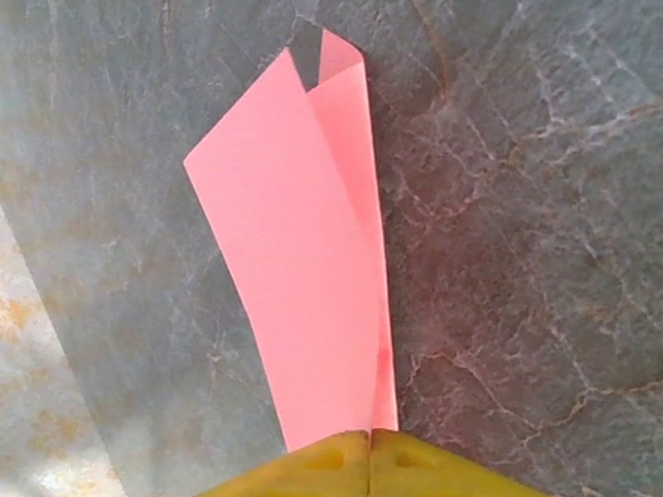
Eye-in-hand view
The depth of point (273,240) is 16.4 centimetres.
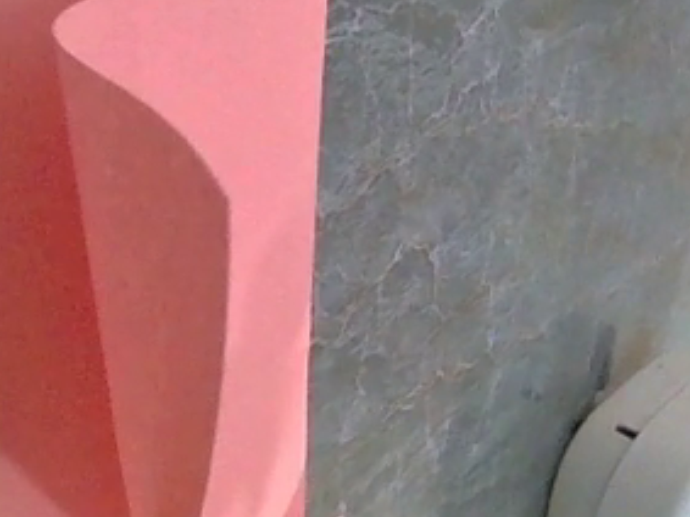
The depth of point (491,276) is 22.8 centimetres.
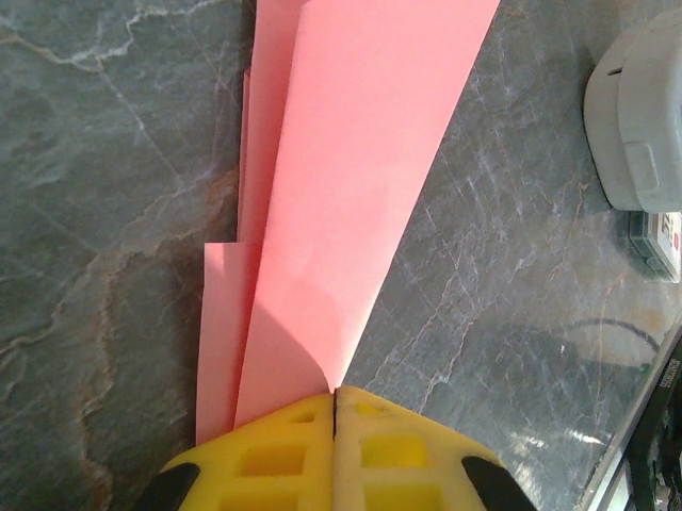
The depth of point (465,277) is 13.8 centimetres.
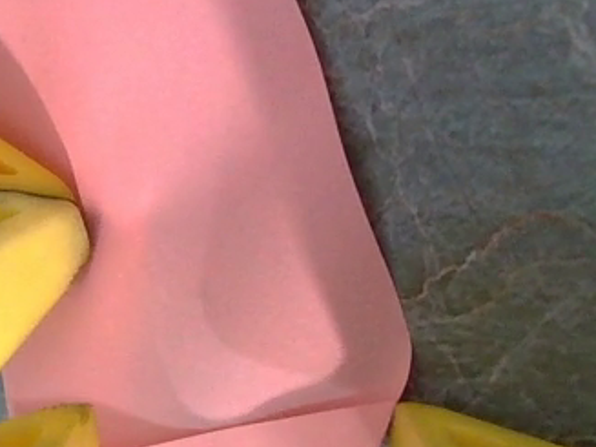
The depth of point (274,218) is 10.2 centimetres.
